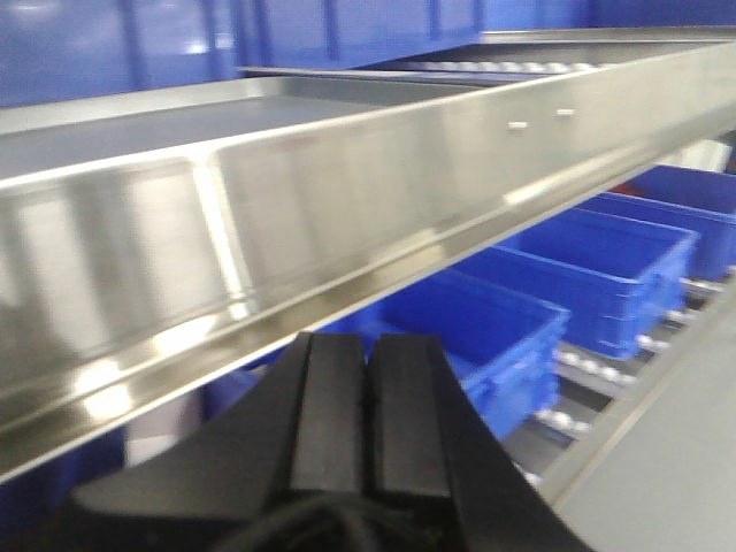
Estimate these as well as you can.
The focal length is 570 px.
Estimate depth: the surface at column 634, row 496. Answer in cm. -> 115.3 cm
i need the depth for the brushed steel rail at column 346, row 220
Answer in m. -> 0.259 m
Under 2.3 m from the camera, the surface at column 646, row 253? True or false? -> True
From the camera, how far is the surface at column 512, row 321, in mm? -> 899 mm
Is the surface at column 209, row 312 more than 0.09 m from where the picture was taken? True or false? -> True
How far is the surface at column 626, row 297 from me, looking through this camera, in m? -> 0.878 m
